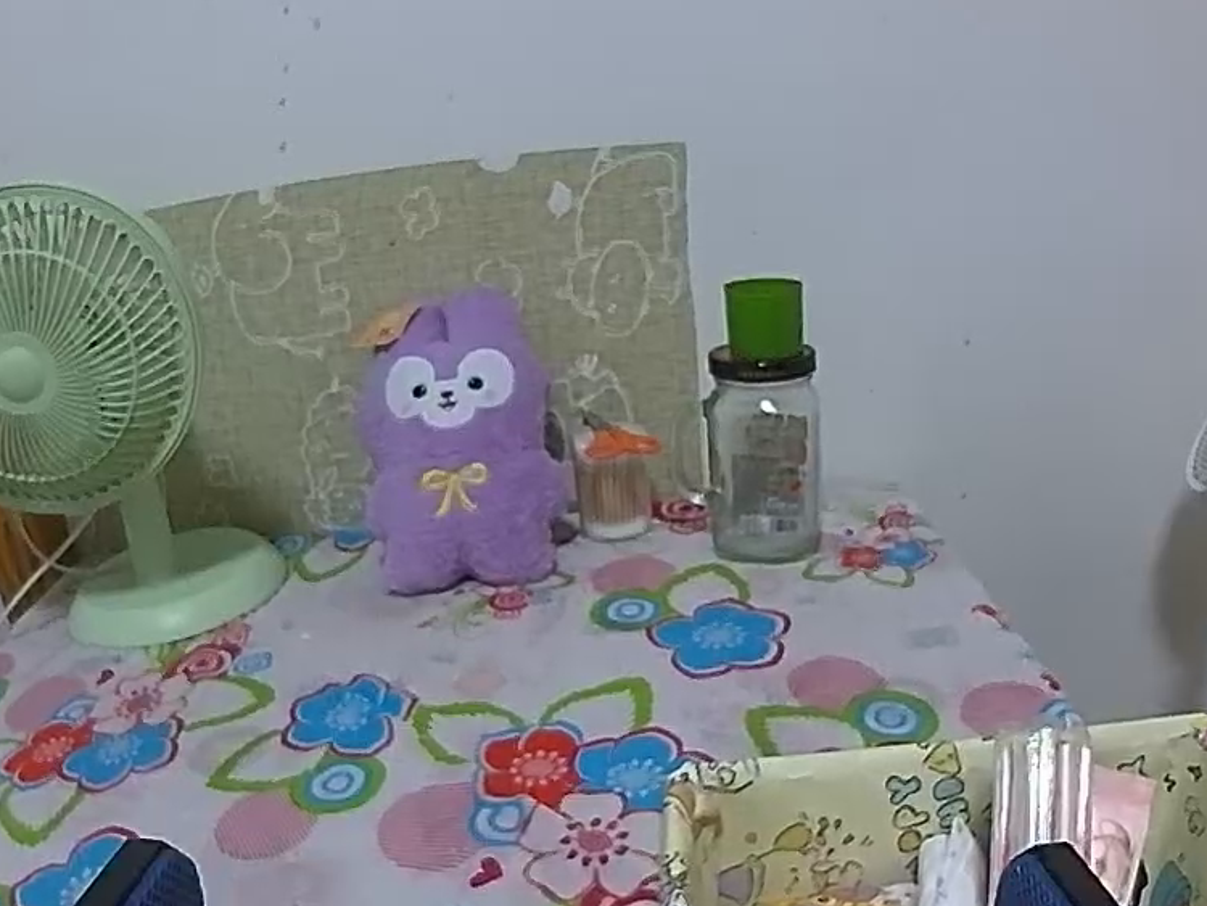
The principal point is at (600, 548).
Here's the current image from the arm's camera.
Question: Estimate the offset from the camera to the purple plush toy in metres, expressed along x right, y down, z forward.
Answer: (-0.098, -0.123, 0.681)

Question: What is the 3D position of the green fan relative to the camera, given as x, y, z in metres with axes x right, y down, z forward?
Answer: (-0.330, -0.123, 0.519)

